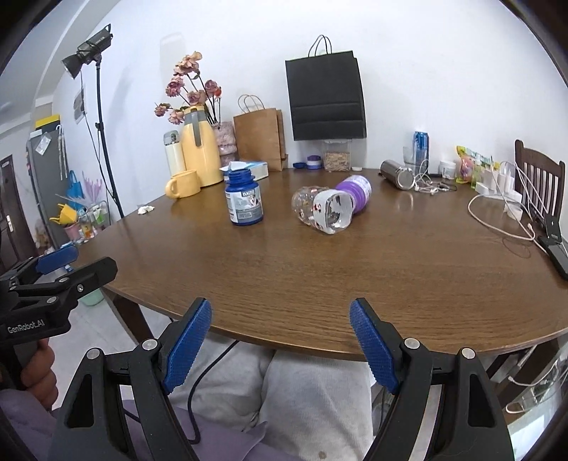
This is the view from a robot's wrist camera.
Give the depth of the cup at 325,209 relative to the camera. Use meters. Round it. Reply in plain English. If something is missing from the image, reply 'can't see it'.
The cup at 325,209 is at a depth of 0.31 metres.

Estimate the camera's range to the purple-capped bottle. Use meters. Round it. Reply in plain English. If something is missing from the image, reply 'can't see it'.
The distance from the camera to the purple-capped bottle comes out to 0.36 metres.

